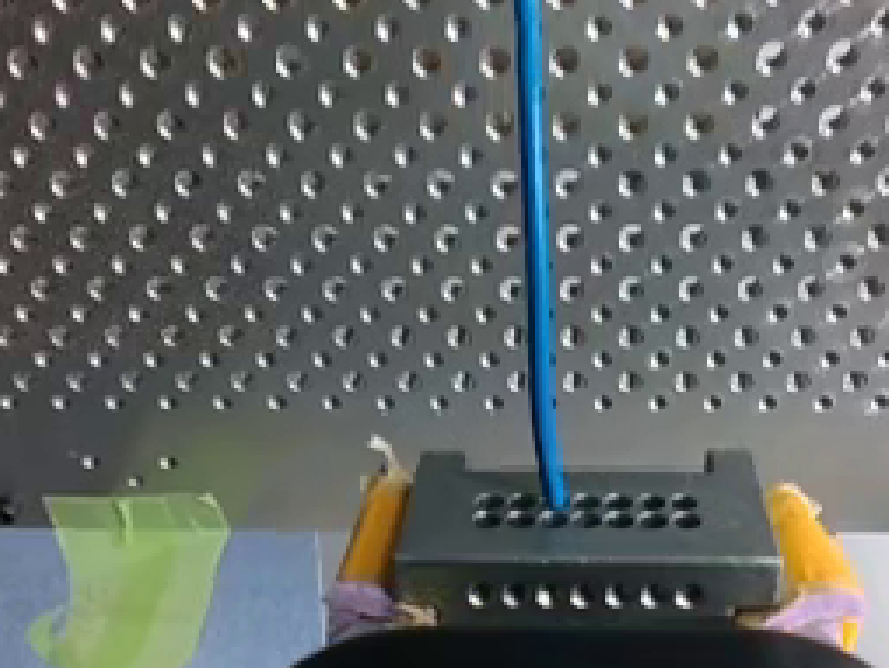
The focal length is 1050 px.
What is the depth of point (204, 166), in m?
0.323
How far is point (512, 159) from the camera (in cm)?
31.6
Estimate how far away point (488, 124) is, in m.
0.311
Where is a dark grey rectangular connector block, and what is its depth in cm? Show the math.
Position in the image: (656, 554)
Edges: (400, 538), (771, 538)
Size in pixels = 771 − 400 = 371 px
True size ≈ 3.9 cm
Distance = focal length × true size ÷ size in pixels = 1050 × 3.9 ÷ 371 = 11.0 cm
